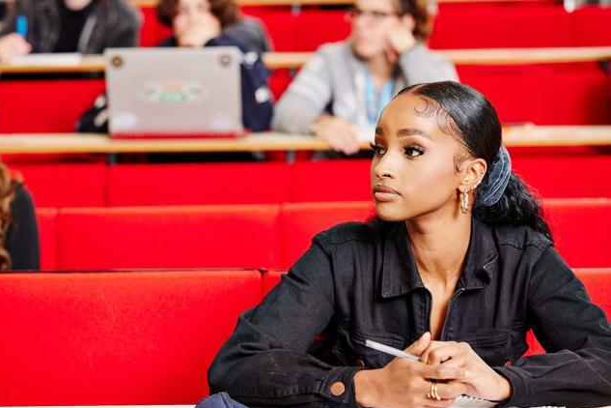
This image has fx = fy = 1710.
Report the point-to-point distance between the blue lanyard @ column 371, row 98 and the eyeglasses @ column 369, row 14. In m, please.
0.23
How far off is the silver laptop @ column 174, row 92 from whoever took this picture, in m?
4.39
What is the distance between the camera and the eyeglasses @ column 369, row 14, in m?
4.71
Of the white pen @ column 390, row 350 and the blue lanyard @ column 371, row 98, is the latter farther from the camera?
yes
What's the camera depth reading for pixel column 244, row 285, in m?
3.08
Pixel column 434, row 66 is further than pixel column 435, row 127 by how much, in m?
1.88
